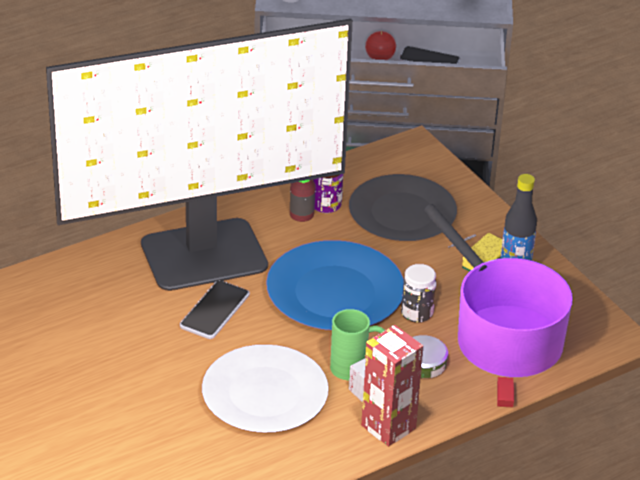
Q: Distance from the box located at (391, 385) to the block located at (505, 392)?
A: Approx. 0.9ft
Q: From the camera, how far is the bottle located at (302, 200)?
A: Approx. 12.2ft
Q: please estimate depth for the phone
A: Approx. 11.6ft
Q: What's the grasp width for the box located at (391, 385)?
A: Approx. 0.3ft
Q: Tell me how far into the scene the box located at (391, 385) sits, measured from the camera.
A: Approx. 10.5ft
Q: how far is it the bottle located at (302, 200) to the phone located at (214, 309)
A: Approx. 1.1ft
